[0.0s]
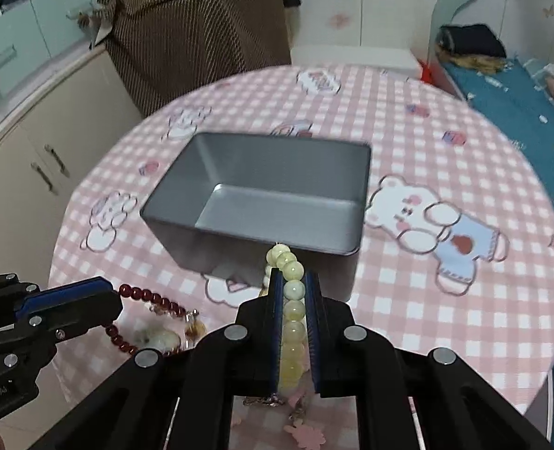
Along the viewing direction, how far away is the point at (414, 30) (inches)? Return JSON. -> {"estimate_in": 43.4}
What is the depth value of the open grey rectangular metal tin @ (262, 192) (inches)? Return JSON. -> {"estimate_in": 10.4}
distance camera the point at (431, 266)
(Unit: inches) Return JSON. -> {"estimate_in": 7.8}
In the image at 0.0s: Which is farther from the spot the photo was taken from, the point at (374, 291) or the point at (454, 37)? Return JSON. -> {"estimate": "point at (454, 37)"}
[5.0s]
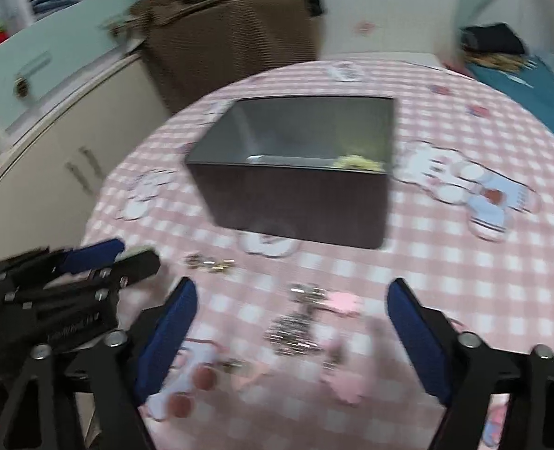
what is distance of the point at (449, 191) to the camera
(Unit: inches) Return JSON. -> {"estimate_in": 8.0}
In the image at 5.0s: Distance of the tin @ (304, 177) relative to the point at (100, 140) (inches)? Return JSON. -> {"estimate_in": 33.2}
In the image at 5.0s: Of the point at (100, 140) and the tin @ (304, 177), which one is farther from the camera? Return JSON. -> {"estimate": "point at (100, 140)"}
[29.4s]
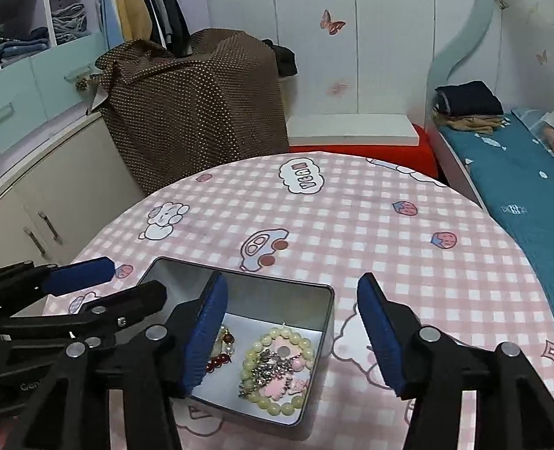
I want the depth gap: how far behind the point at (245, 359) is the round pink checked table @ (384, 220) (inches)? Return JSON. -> {"estimate_in": 4.0}
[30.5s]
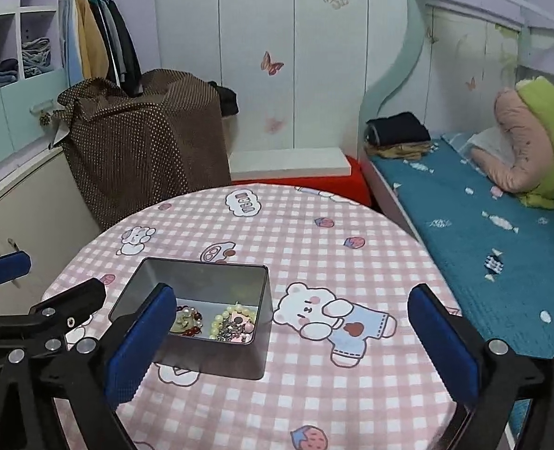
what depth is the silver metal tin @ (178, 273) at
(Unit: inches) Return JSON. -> {"estimate_in": 12.0}
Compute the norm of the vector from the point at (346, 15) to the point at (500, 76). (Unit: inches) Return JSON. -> {"estimate_in": 43.1}
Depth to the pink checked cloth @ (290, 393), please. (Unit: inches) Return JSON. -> {"estimate_in": 9.2}
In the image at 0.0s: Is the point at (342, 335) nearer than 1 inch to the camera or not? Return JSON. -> {"estimate": false}
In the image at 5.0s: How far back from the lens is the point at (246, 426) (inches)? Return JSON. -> {"estimate_in": 5.2}
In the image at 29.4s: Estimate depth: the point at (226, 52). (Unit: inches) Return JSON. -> {"estimate_in": 30.8}
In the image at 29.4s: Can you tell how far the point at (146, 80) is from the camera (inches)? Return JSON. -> {"estimate_in": 29.2}
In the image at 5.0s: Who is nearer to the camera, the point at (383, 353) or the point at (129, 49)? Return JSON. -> {"estimate": "point at (383, 353)"}
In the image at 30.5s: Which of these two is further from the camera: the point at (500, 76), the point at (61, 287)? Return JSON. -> {"estimate": "point at (500, 76)"}
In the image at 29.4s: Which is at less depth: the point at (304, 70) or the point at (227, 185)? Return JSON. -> {"estimate": "point at (227, 185)"}
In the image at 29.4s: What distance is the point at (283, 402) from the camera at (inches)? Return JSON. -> {"estimate_in": 7.1}
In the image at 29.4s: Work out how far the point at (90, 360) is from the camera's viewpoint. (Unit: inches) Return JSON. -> {"estimate_in": 2.5}
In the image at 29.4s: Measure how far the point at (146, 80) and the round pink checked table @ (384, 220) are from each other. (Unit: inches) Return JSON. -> {"estimate_in": 31.7}
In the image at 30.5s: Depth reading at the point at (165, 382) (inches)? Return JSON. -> {"estimate_in": 9.5}
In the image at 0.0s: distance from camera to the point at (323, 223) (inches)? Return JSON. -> {"estimate_in": 9.2}
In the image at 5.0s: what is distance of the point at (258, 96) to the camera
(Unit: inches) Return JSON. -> {"estimate_in": 15.7}
